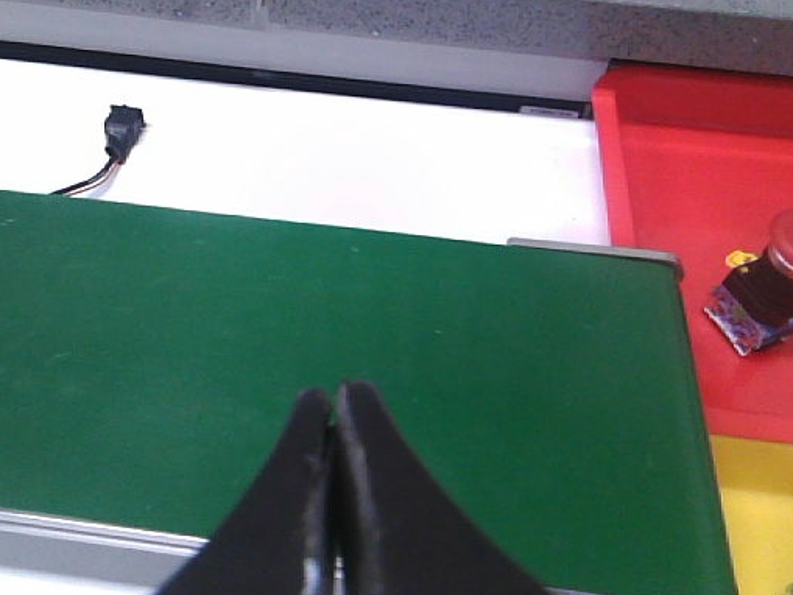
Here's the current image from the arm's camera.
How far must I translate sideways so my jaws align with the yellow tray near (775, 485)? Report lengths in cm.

right: 19.6

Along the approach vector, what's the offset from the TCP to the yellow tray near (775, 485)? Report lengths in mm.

190

